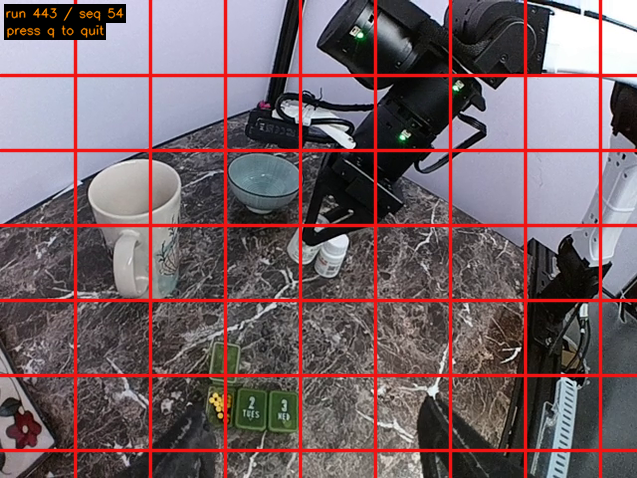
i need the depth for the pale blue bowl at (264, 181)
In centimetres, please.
52.5 centimeters
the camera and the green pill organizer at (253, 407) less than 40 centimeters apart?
Yep
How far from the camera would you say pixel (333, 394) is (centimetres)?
33.4 centimeters
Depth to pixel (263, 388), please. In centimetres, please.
32.2 centimeters
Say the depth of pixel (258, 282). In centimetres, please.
41.9 centimeters
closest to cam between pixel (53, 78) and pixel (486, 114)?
Pixel (53, 78)
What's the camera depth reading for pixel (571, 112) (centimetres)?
49.4 centimeters
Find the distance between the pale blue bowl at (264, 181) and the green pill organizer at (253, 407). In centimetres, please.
34.4 centimeters
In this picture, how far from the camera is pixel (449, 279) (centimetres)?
50.1 centimeters
